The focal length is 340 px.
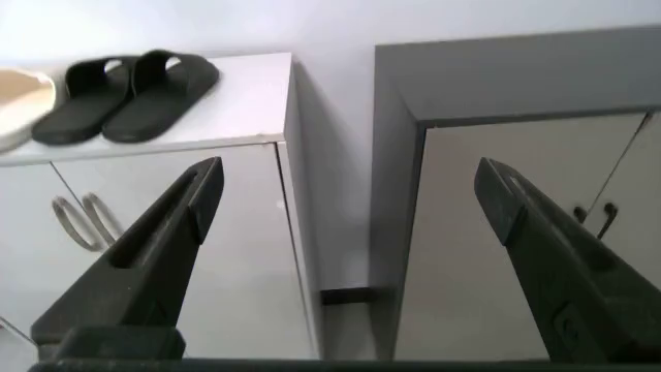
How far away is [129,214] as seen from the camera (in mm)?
399

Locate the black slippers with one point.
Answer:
(124, 93)

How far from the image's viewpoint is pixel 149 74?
0.453 m

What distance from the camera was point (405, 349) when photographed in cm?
68.3
